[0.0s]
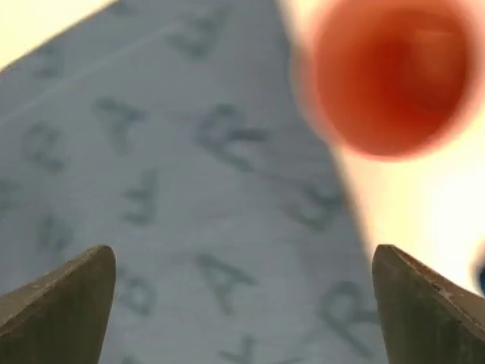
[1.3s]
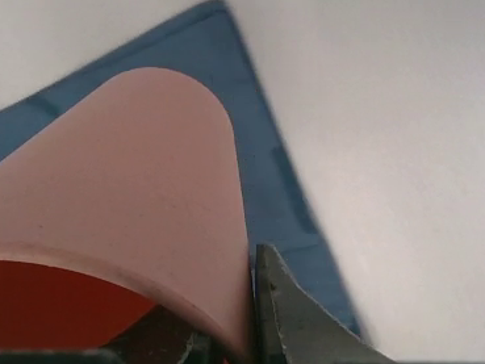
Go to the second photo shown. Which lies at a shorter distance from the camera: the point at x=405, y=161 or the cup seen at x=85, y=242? The cup seen at x=85, y=242
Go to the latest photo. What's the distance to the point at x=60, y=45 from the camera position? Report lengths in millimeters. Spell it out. Three hundred fifty-five millimetres
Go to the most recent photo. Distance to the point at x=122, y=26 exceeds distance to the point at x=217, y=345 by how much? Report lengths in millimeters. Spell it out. Two hundred sixty-one millimetres
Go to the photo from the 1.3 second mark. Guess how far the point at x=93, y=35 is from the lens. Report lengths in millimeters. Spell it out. Three hundred forty-six millimetres
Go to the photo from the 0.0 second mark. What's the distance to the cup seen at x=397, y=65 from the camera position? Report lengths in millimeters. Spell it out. Three hundred thirty millimetres
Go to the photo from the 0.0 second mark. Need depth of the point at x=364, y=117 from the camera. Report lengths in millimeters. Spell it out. Two hundred seventy-eight millimetres
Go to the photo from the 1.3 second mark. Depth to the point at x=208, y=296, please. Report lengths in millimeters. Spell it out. Ninety-one millimetres
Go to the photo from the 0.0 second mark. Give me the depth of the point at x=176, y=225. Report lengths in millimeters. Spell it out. Four hundred seventy-eight millimetres
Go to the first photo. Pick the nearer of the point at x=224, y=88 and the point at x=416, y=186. The point at x=416, y=186
